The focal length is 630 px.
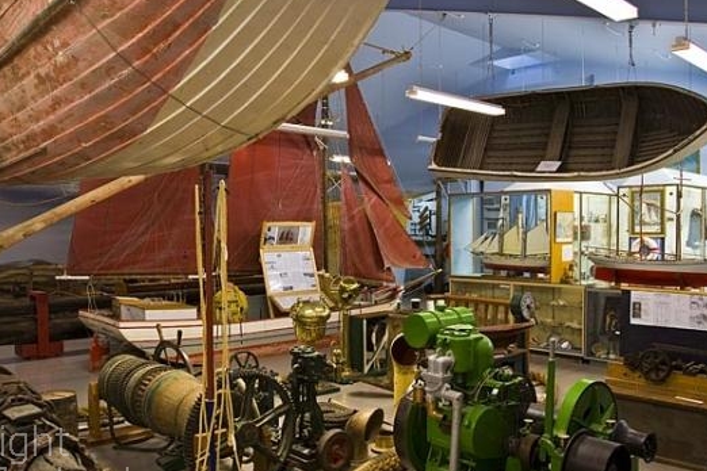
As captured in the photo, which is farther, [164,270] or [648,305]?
[164,270]

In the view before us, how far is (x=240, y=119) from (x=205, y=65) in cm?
17

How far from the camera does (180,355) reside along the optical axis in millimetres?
4867

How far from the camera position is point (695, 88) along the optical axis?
40.6 feet

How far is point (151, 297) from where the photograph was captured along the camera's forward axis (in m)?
9.28

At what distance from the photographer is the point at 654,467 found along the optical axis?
445 cm

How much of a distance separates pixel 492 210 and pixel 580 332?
2.92 metres

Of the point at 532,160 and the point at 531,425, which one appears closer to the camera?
the point at 531,425

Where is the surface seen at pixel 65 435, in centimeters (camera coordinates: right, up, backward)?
(-137, -95, -297)

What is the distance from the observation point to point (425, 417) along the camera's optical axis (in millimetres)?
3640

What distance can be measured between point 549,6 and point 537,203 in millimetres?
2854

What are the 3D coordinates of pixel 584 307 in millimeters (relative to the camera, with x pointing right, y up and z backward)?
(2807, -882, -7584)

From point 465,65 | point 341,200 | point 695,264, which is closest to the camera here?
point 695,264

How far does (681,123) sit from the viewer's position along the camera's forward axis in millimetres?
5534

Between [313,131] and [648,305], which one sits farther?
[313,131]

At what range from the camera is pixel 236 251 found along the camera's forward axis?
29.4 feet

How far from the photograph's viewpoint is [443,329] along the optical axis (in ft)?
12.0

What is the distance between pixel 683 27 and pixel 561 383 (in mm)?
5374

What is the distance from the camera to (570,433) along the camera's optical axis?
10.4 feet

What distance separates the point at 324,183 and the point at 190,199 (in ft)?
7.45

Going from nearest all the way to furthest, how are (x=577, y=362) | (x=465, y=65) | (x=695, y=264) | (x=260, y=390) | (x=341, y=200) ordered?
(x=260, y=390)
(x=695, y=264)
(x=577, y=362)
(x=341, y=200)
(x=465, y=65)

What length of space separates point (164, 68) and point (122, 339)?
6.15 meters

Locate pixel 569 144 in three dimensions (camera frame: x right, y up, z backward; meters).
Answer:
(2.19, 0.93, -6.39)
